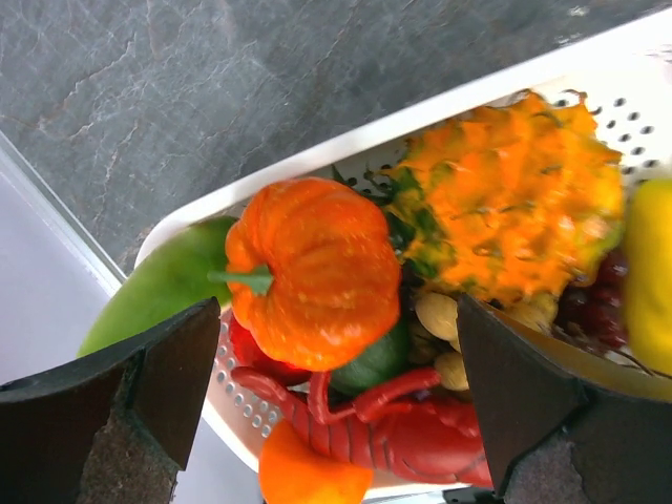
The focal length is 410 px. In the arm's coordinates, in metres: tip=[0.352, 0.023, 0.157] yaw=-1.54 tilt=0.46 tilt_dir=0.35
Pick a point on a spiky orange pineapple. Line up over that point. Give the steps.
Spiky orange pineapple: pixel (509, 194)
Going straight down, the gripper lands at: (337, 303)
Error right in the picture ~ 0.065 m
Error up in the picture ~ 0.030 m
Picture right, in the arm's axes = (cos(yaw), sin(yaw)) = (cos(-1.54), sin(-1.54)) = (0.031, -1.000)
Picture up, in the arm's axes = (-sin(yaw), cos(yaw)) = (1.000, 0.031)
Move = error right * picture right + error up * picture up = 0.065 * (0.031, -1.000) + 0.030 * (1.000, 0.031) = (0.032, -0.064) m
New position = tip + move = (0.352, 0.023) + (0.032, -0.064) = (0.384, -0.041) m
Distance to move = sqrt(0.032**2 + (-0.064)**2) = 0.072 m
Lined up before the move (within 0.02 m)? 0.072 >= 0.02, so no
